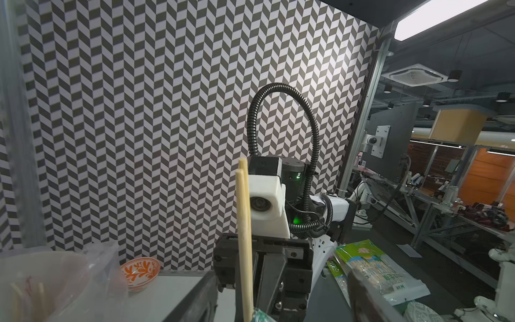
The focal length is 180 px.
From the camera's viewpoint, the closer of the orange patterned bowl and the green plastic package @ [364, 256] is the orange patterned bowl.
